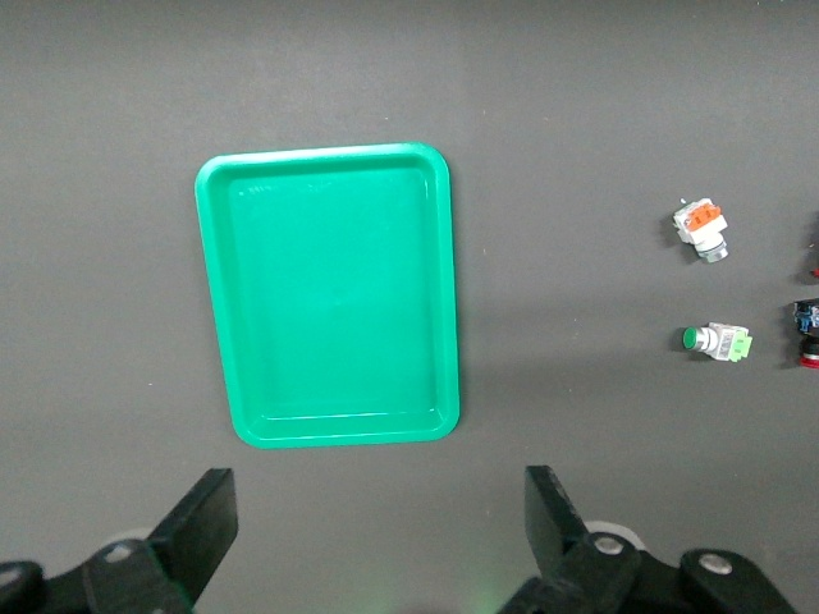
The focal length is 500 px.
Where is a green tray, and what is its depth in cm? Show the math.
Position in the image: (328, 242)
Edges: (320, 149), (338, 444)
Size in pixels = √((338 − 320)² + (444 − 149)²) = 296 px
Physical size ≈ 33.0 cm
Depth = focal length × physical size / size in pixels = 500 × 33.0 / 296 = 55.7 cm
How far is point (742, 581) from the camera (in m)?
0.092
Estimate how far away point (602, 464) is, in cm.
61.3
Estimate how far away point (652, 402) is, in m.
0.593
